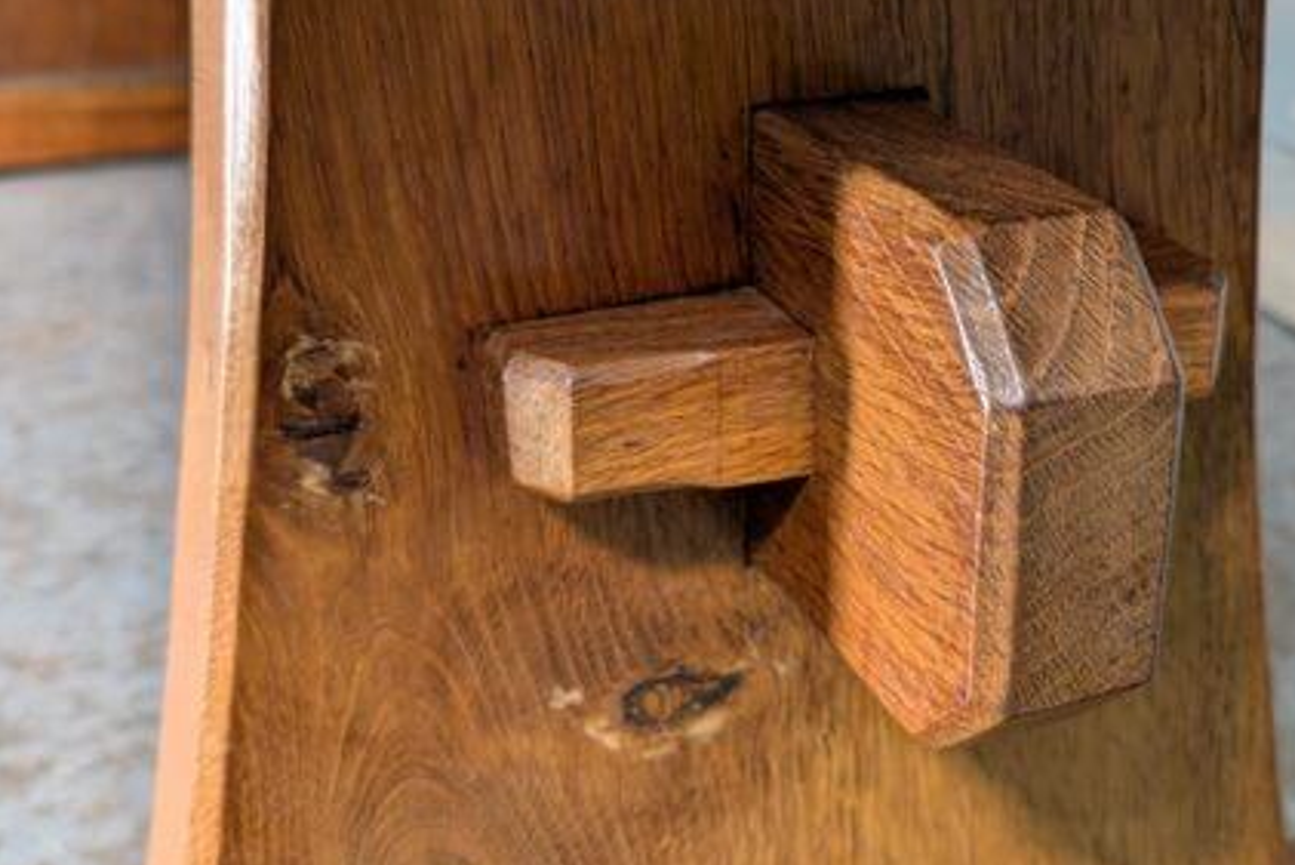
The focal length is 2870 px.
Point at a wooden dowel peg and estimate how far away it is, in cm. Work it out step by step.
Pixel: (659, 398)
Endpoints: (502, 407), (813, 386)
Apparent span = sqrt((813 - 502)^2 + (407 - 386)^2) = 312 px
Actual span: about 5.5 cm
Depth = focal length * actual span / apparent span = 2870 * 5.5 / 312 = 50.6 cm
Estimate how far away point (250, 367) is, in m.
0.503
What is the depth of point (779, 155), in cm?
52.3
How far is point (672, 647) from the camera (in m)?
0.569
